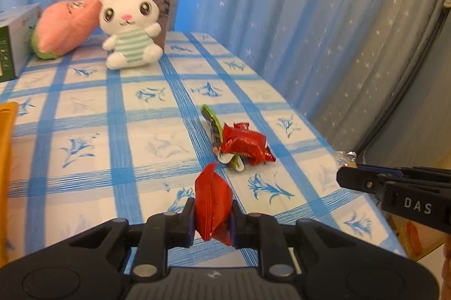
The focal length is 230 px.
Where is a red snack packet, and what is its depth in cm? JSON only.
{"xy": [212, 197], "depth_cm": 12.8}
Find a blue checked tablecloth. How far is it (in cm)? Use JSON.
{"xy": [120, 144], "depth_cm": 30.3}
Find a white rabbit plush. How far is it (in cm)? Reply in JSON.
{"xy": [129, 29], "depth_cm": 39.2}
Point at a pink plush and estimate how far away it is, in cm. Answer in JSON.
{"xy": [67, 26], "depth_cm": 38.5}
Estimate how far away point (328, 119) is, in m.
1.140
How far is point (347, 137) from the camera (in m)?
1.148
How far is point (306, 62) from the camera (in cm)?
87.3
